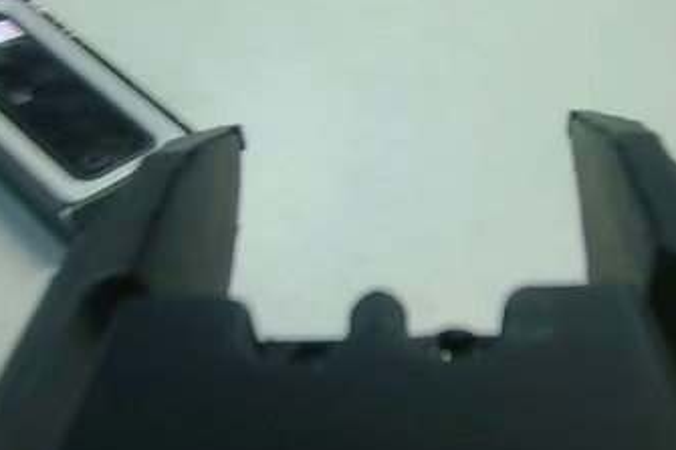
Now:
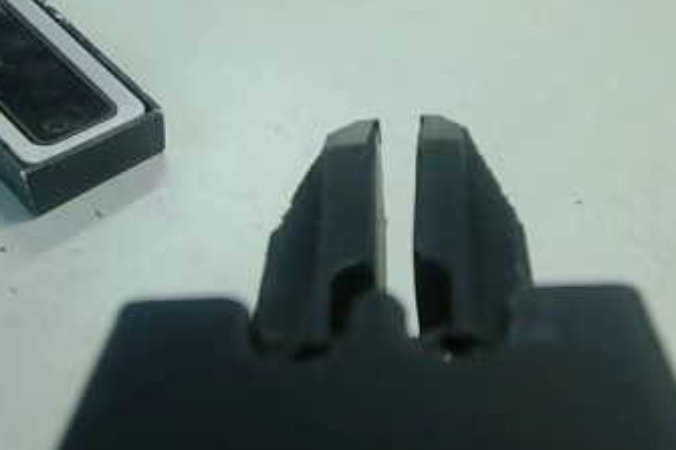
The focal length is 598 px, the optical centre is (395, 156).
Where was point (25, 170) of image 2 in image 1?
[67, 209]
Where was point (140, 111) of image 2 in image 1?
[182, 140]
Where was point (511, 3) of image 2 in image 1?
[536, 12]
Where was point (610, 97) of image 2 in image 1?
[648, 103]
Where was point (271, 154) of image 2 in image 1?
[313, 178]
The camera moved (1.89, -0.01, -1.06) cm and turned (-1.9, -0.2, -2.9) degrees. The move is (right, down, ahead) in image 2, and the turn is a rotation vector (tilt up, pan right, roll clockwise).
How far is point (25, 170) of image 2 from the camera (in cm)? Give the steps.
Same point in image 1: (67, 209)
Lens distortion: small
With the camera's turn undone = (67, 209) rotated by (1.9, 0.2, 2.9) degrees = (69, 172)
Parallax in x = 69 - 25 = 44 px
Pixels from centre = 69 - 395 = -326 px
Depth = (focal length * move right - pixels from centre * move ahead) / parallax = (598 * 1.89 - (-326) * (-1.06)) / 44 = (1130.22 - 345.56) / 44 = 784.66 / 44 = 17.8 cm
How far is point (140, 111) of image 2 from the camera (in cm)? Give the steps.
Same point in image 1: (182, 140)
Lens distortion: small
With the camera's turn undone = (182, 140) rotated by (1.9, 0.2, 2.9) degrees = (186, 109)
Parallax in x = 186 - 140 = 46 px
Pixels from centre = 186 - 395 = -209 px
Depth = (focal length * move right - pixels from centre * move ahead) / parallax = (598 * 1.89 - (-209) * (-1.06)) / 46 = (1130.22 - 221.54) / 46 = 908.68 / 46 = 19.8 cm
